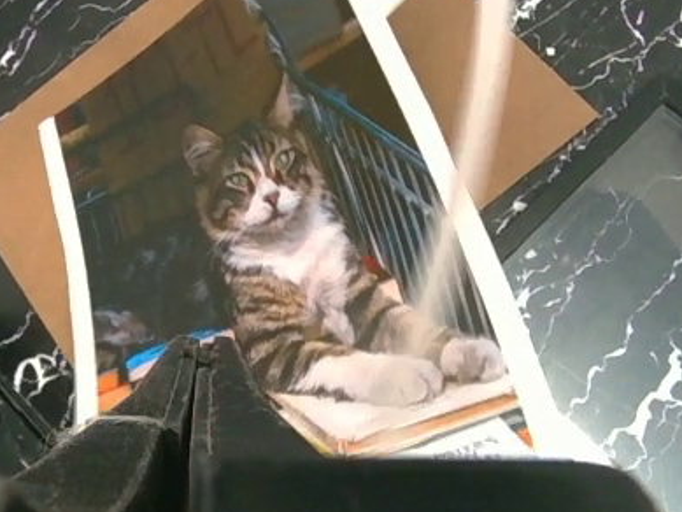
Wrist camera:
Please estimate how far the point at (523, 32) lies from the point at (474, 279). Answer in inches. Answer: 8.7 inches
the point at (437, 248) further from lens than the point at (127, 474)
(yes/no) Answer: Yes
Pick the nearer of the point at (472, 360) and the point at (542, 339). Answer: The point at (472, 360)
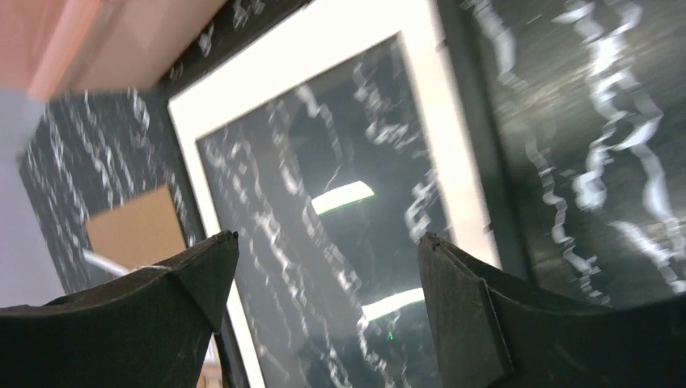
Please estimate how far the point at (470, 297) lies from the point at (511, 372). Answer in inches. Answer: 0.9 inches
the point at (156, 188) further from lens than the point at (171, 75)
(yes/no) Answer: Yes
Pick the nearer of the point at (206, 231) and the point at (511, 372). Answer: The point at (511, 372)
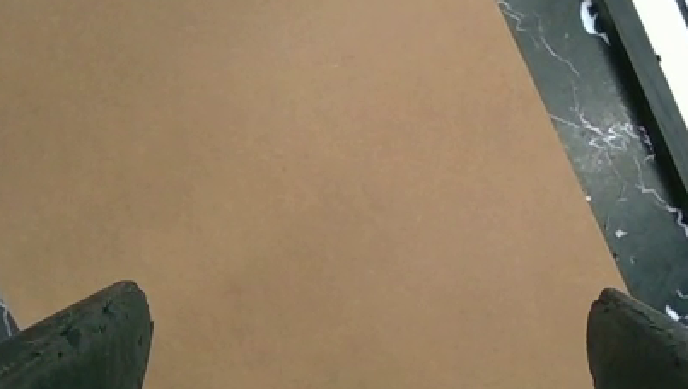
Please estimate how far the point at (627, 101) lies from the point at (130, 145). Answer in inches. Answer: 10.7 inches
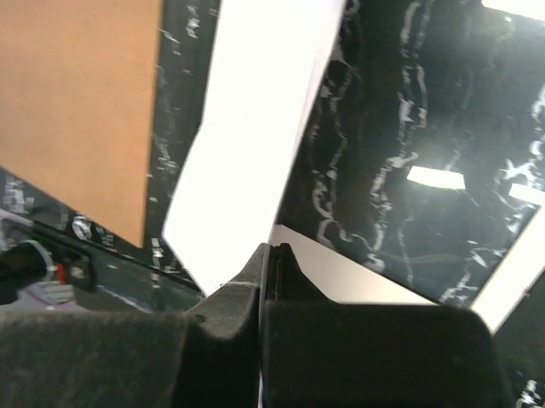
Please estimate how far the point at (157, 178) lies from the point at (406, 19). Answer in inches. Answer: 11.4 inches
